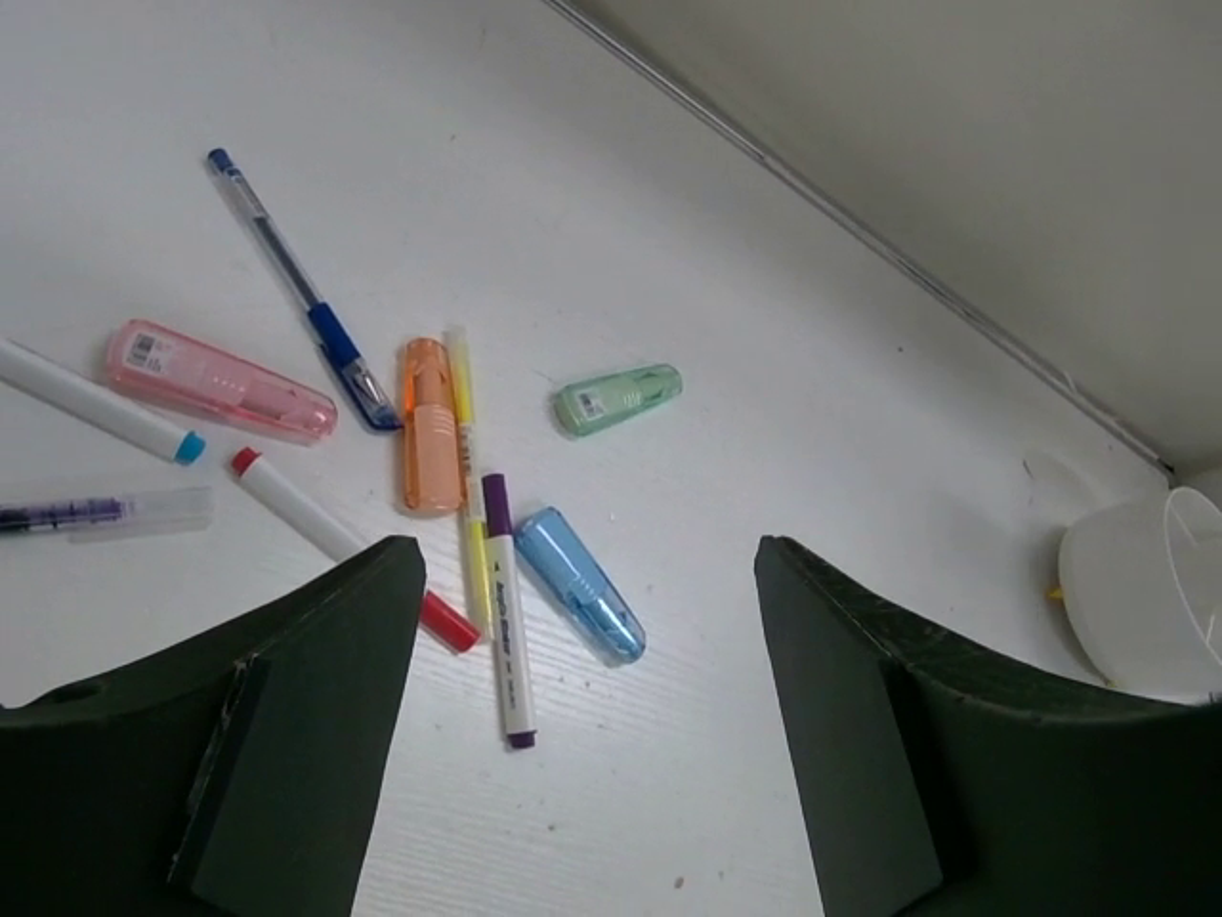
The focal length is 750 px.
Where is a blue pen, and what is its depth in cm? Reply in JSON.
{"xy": [337, 344], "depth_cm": 32.8}
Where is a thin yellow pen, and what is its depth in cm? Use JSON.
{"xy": [455, 339], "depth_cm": 36.9}
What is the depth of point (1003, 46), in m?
0.506
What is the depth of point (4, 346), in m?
0.259
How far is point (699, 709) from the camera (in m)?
0.376
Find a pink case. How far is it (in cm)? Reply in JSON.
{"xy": [159, 363], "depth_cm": 28.1}
